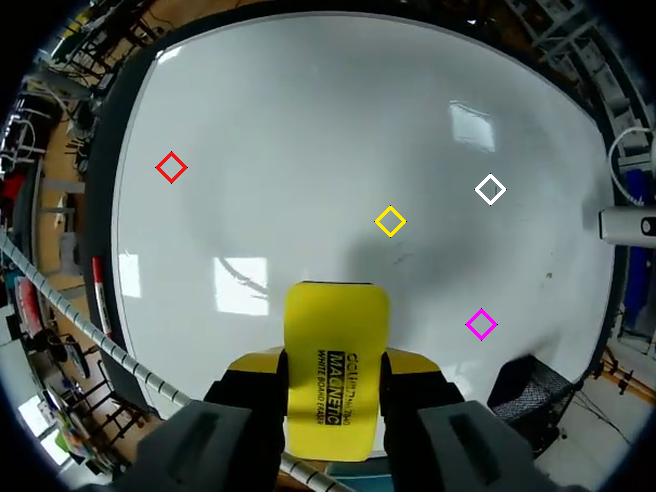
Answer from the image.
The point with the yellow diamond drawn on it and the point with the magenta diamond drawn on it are 6 in apart.
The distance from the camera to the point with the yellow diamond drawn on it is 7 in.
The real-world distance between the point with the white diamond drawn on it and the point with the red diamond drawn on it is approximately 13 in.
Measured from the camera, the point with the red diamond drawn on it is 8 in away.
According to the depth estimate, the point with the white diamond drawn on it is 7 in from the camera.
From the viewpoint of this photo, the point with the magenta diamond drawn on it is 7 in away.
